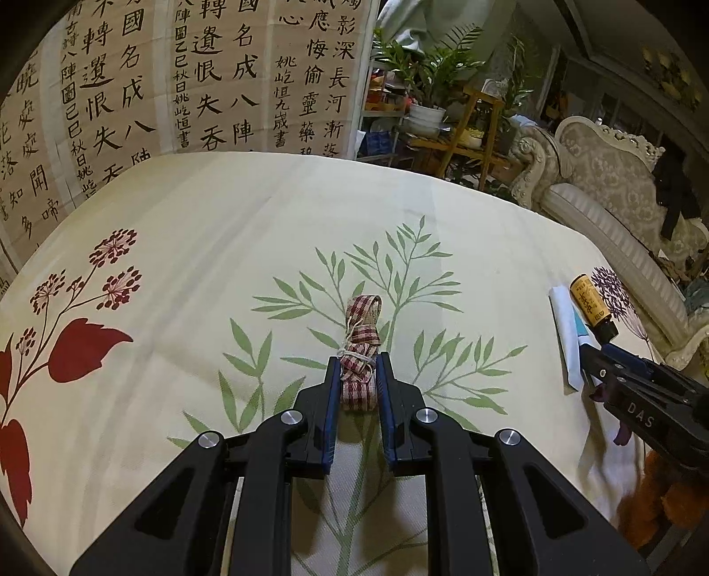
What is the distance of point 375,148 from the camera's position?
1.205 metres

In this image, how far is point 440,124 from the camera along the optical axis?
0.922 m

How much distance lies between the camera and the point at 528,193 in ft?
4.110

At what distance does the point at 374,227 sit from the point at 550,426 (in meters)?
0.199

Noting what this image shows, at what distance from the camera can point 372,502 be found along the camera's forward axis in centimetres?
9.2

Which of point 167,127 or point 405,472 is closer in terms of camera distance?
point 405,472

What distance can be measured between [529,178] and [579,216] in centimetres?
36.5

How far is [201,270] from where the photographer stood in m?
0.164

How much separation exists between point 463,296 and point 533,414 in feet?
0.312

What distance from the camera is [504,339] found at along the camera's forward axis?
16.2 centimetres

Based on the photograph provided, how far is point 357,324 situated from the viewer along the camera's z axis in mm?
125

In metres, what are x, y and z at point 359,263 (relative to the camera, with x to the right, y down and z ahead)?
(0.001, -0.024, 0.189)

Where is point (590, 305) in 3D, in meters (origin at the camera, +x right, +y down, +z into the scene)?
(0.217, 0.007, 0.185)

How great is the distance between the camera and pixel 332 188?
0.845 feet

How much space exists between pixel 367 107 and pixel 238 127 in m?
0.650

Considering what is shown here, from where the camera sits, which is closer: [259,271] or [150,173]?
[259,271]

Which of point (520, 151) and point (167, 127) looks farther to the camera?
point (520, 151)

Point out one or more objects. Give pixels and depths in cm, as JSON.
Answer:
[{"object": "cream tablecloth", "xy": [200, 248], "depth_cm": 17.7}]
